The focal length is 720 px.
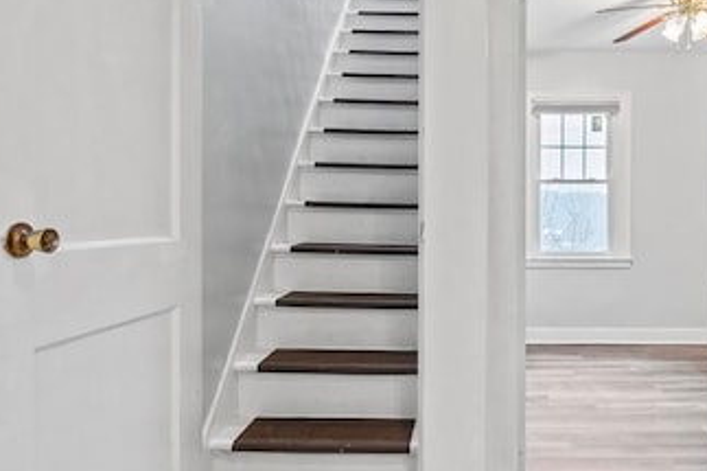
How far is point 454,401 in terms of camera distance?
1960mm

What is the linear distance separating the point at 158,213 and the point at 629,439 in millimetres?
2649

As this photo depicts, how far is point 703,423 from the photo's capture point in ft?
11.9

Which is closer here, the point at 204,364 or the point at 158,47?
the point at 158,47

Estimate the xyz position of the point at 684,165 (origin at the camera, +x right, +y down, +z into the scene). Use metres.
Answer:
(2.78, -0.59, 5.75)

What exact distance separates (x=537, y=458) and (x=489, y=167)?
5.72 ft

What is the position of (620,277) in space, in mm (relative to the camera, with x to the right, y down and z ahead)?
(2246, 350, 5842)

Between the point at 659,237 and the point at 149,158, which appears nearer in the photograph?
the point at 149,158

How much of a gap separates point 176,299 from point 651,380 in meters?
3.70

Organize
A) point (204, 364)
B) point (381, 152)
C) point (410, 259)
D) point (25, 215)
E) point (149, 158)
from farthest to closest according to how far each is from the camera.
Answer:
point (381, 152)
point (410, 259)
point (204, 364)
point (149, 158)
point (25, 215)

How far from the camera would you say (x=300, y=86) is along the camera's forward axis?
3.67 meters

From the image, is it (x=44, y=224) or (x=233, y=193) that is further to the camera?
(x=233, y=193)

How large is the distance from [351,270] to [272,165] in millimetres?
566

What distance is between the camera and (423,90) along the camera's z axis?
1944 millimetres

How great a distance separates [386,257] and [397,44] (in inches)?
82.0

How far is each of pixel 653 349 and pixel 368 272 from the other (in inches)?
138

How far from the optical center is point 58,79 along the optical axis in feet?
4.64

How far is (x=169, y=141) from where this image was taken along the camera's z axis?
188 cm

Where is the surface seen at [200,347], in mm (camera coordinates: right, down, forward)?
(-410, 305, 2088)

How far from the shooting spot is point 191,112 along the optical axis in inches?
78.3

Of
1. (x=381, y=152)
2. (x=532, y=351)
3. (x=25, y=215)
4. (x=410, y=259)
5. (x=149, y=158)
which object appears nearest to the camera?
(x=25, y=215)

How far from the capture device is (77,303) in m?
1.48

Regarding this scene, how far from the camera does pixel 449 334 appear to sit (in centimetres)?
196
